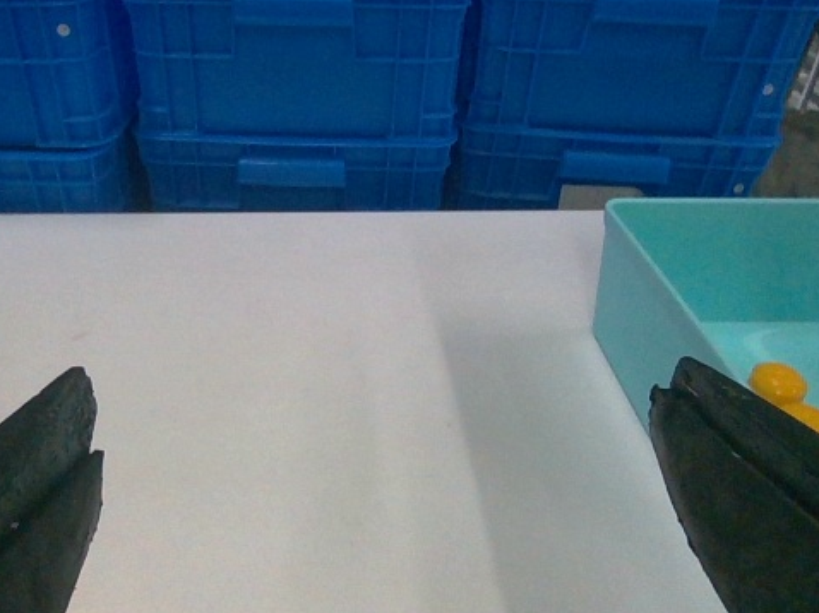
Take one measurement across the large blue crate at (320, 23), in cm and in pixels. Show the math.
Physical size ≈ 28.5 cm
Edges: (132, 23), (461, 23)
Apparent size = 461 - 132 = 329 px
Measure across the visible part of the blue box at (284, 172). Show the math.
Physical size ≈ 28.8 cm
Edges: (147, 170), (443, 176)
Apparent size = √((443 - 147)² + (176 - 170)²) = 296 px
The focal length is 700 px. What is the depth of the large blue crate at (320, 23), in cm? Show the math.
Depth = focal length · physical size / apparent size = 700 · 28.5 / 329 = 60.6 cm
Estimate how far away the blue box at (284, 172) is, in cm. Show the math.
Depth = focal length · physical size / apparent size = 700 · 28.8 / 296 = 68.1 cm
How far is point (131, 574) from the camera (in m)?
0.331
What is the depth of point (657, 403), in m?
0.103
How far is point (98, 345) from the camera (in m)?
0.477
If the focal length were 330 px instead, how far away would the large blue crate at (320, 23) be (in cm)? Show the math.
Depth = focal length · physical size / apparent size = 330 · 28.5 / 329 = 28.6 cm
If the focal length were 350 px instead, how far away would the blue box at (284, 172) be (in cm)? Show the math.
Depth = focal length · physical size / apparent size = 350 · 28.8 / 296 = 34.1 cm
